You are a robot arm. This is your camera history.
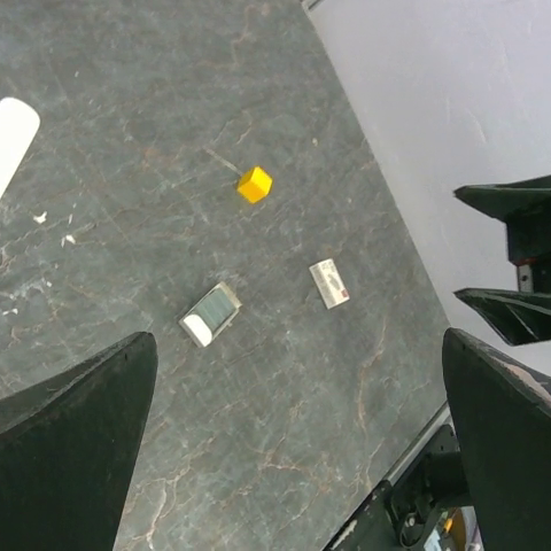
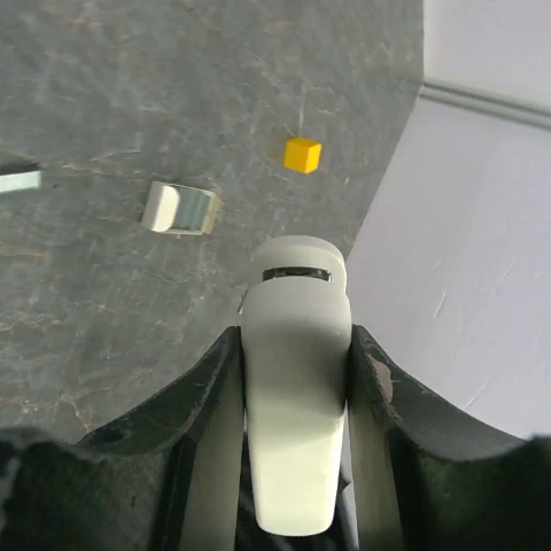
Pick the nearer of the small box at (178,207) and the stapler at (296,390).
the stapler
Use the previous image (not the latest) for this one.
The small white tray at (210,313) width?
0.034 m
